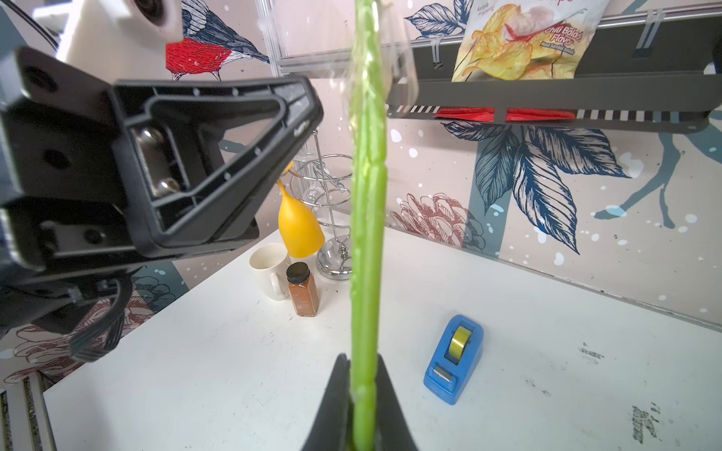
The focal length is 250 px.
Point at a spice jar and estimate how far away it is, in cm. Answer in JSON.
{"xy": [302, 284], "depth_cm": 47.8}
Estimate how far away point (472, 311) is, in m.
0.498
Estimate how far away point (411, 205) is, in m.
0.722
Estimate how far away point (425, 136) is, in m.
0.612
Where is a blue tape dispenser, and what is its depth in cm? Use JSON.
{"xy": [457, 354], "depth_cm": 38.7}
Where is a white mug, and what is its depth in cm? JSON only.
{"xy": [269, 271], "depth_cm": 50.2}
